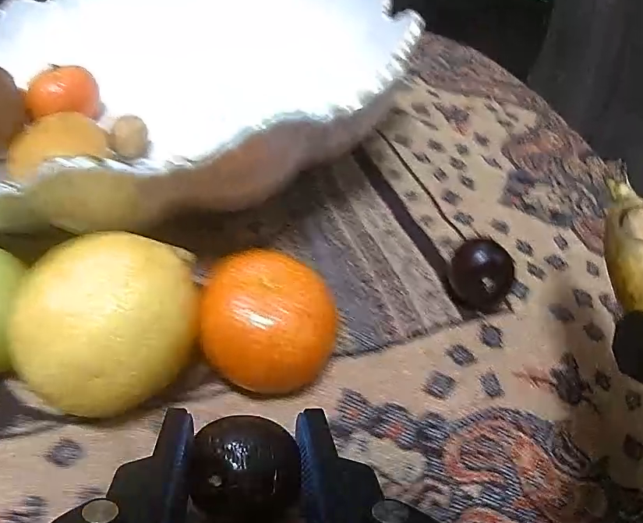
The range from the camera to point (30, 224) is 15.5cm.
The range from the camera to point (557, 136) is 27.8cm.
The range from the camera to point (534, 301) is 18.6cm.
The range from the camera to point (618, 141) is 45.3cm.
